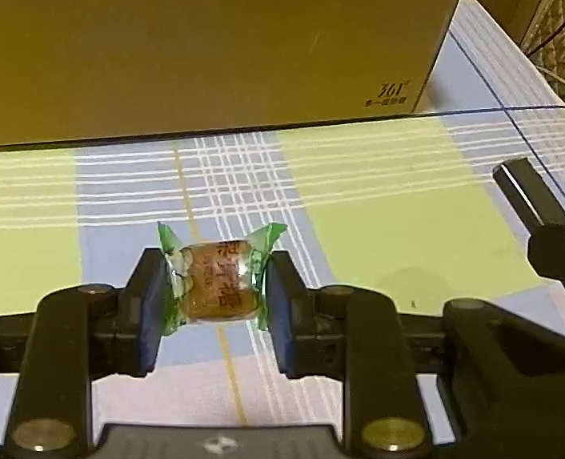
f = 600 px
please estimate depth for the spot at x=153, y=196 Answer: about 14.8 inches
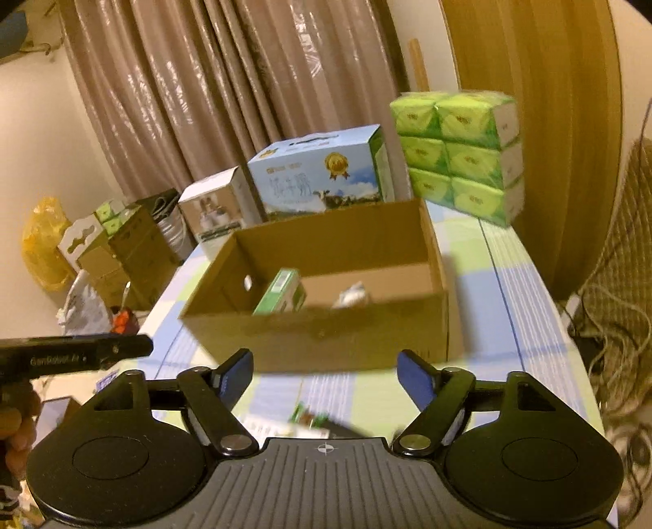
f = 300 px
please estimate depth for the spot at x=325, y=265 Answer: about 21.3 inches
